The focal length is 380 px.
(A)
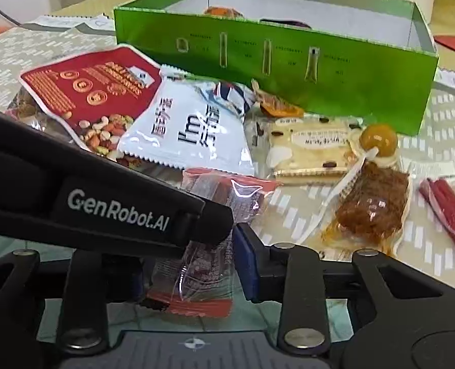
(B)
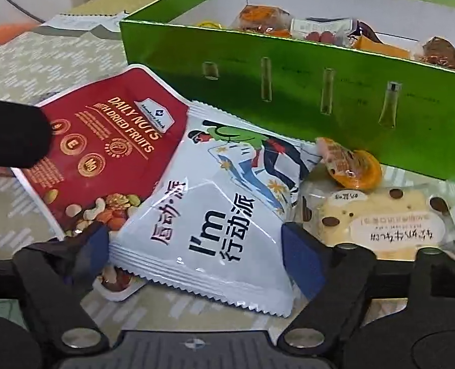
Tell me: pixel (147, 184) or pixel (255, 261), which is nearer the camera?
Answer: pixel (255, 261)
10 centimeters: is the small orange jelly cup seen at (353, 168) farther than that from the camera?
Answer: yes
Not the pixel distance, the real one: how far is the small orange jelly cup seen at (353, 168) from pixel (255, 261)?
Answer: approximately 8.1 centimeters
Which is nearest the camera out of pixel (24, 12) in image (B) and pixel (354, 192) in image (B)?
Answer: pixel (354, 192) in image (B)
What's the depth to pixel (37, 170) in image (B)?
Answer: approximately 18.1 centimeters
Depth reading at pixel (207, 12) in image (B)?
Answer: approximately 33.1 centimeters
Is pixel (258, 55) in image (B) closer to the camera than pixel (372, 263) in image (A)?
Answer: no
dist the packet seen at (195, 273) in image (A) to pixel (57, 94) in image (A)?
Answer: approximately 17.7 centimeters
